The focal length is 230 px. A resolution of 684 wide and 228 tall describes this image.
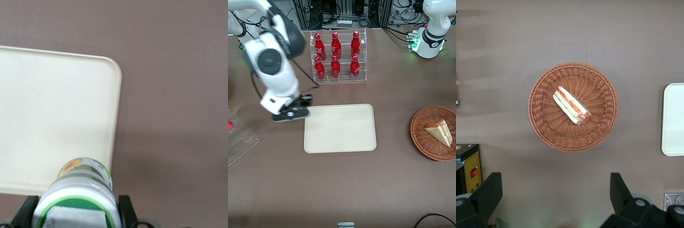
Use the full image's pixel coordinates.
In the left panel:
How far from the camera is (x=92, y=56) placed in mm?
406

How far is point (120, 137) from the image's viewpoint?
1.434 ft

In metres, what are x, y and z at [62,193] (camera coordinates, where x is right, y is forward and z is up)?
(-0.029, 0.124, -0.044)

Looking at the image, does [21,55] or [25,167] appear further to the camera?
[25,167]

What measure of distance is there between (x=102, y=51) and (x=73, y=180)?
31.4 cm

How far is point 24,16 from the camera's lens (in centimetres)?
38.8

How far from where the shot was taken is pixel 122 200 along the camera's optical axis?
0.133 m

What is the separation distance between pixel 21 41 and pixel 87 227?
360 mm

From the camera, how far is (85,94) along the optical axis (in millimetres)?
417

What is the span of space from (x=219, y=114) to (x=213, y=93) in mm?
44

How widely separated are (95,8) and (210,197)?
0.426m

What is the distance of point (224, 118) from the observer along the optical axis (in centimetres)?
45.5

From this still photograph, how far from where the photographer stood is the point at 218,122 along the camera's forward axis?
1.489 feet

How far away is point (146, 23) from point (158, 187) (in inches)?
12.24

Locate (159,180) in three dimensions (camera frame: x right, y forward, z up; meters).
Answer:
(0.090, 0.459, -0.131)

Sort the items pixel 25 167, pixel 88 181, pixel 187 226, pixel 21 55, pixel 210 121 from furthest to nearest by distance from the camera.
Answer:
pixel 187 226 > pixel 210 121 > pixel 25 167 > pixel 21 55 > pixel 88 181

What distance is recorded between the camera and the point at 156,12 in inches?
16.25

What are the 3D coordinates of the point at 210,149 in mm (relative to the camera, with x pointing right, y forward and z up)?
(186, 461, -70)

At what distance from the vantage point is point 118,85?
42.0 centimetres

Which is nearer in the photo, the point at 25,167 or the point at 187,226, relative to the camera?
the point at 25,167

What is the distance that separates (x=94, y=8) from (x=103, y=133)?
221 mm

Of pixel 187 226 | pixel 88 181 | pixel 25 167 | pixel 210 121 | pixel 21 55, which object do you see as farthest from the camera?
pixel 187 226

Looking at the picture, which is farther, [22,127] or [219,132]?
[219,132]
